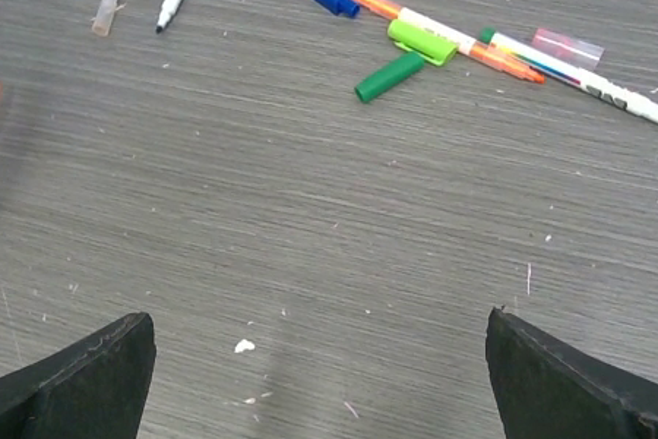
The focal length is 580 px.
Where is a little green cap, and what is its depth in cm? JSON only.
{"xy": [410, 63], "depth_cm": 33.1}
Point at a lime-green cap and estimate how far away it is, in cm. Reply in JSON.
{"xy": [436, 49], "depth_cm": 33.1}
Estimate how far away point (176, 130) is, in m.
0.345
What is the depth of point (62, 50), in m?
0.371
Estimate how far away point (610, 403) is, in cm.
8.6
